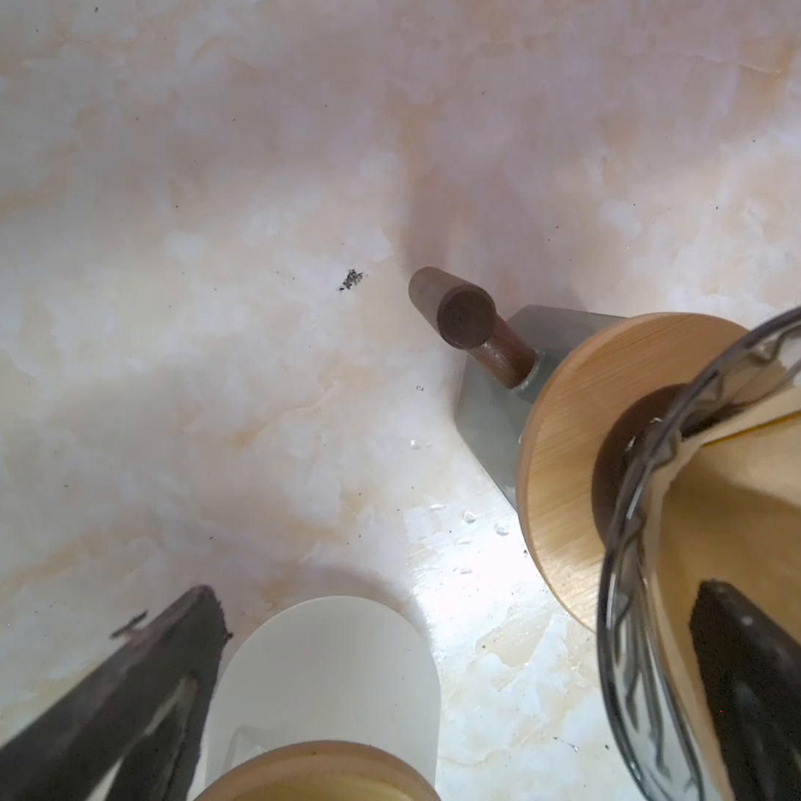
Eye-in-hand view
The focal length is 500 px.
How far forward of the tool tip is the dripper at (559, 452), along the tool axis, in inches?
2.1 inches
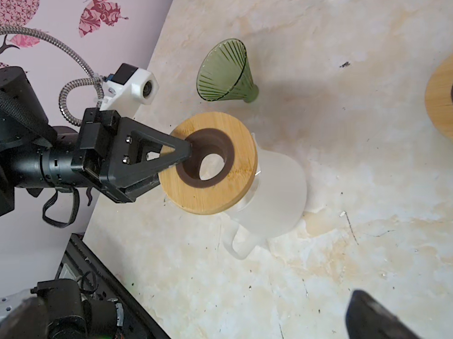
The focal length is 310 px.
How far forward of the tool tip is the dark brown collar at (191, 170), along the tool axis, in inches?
8.1 inches
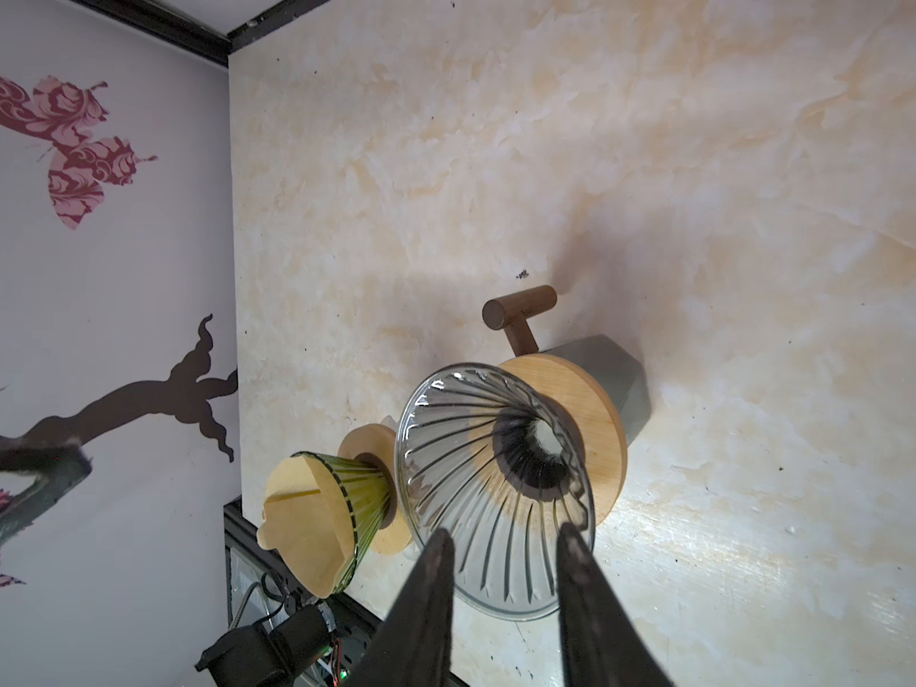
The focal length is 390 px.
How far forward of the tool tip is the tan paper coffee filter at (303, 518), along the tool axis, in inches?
5.7 inches
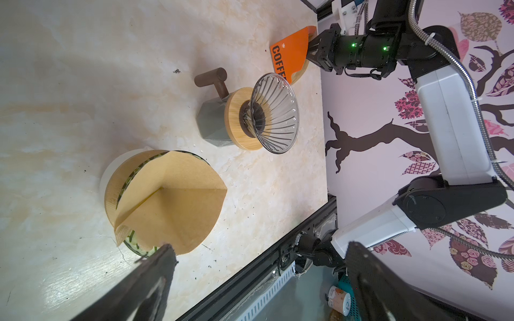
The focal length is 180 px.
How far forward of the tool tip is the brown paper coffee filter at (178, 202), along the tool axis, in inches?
4.2 inches
